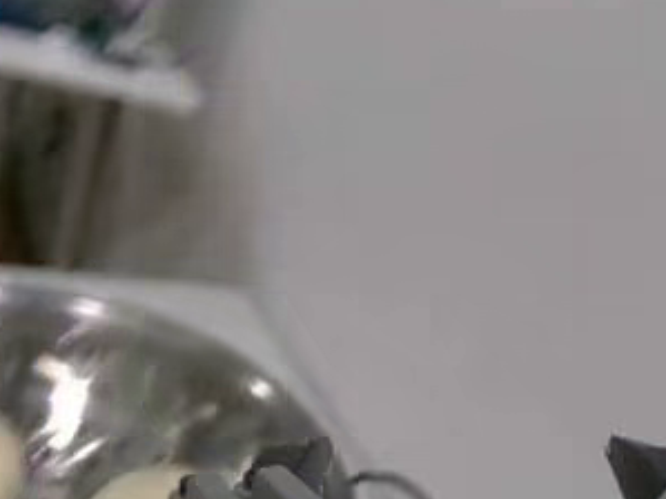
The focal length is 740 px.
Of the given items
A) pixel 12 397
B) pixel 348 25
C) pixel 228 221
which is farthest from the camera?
pixel 228 221

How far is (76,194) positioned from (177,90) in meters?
0.960

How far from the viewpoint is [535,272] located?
0.579 m

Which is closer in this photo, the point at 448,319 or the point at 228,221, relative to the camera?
the point at 448,319

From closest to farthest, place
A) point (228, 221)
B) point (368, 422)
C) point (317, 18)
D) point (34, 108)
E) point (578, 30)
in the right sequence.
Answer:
point (578, 30), point (368, 422), point (317, 18), point (228, 221), point (34, 108)

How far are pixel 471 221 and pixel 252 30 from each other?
613mm

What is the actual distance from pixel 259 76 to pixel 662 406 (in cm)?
79.6

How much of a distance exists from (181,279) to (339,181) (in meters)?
0.508

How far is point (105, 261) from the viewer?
1.693 metres

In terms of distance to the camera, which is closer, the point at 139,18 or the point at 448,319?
the point at 448,319

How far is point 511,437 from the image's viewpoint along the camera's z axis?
58.0 centimetres

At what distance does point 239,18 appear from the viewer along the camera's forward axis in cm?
119.3

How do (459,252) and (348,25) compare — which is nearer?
(459,252)

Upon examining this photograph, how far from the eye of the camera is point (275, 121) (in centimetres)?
103.9

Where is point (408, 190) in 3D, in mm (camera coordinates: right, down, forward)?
(78, -59, 746)

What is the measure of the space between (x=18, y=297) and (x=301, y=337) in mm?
492

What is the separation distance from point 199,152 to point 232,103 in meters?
0.137

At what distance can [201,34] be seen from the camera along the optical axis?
1.326m

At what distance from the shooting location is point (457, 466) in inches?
24.95

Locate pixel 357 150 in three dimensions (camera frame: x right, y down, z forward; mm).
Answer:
(30, -111, 842)

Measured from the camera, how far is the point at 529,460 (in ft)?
1.837

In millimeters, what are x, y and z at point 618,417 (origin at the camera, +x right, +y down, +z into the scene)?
(200, 118, 492)

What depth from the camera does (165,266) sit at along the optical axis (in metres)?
1.360
